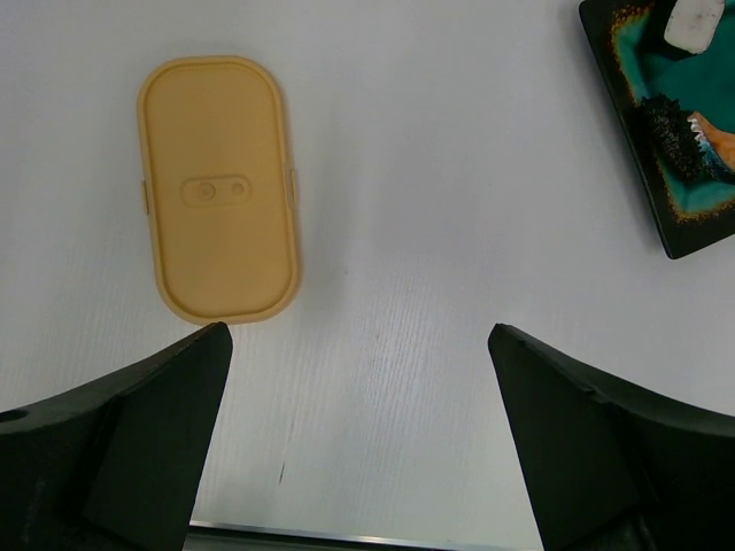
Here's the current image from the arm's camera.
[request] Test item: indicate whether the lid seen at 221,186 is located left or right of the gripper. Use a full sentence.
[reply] In the photo, the lid seen at 221,186 is found to the left of the gripper.
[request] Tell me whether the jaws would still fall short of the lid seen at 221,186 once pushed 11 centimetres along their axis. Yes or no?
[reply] Yes
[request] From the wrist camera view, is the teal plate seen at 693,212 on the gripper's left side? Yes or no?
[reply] No
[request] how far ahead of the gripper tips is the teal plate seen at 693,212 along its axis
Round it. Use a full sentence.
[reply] The gripper's remaining advance to be level with the teal plate seen at 693,212 is 7 inches.
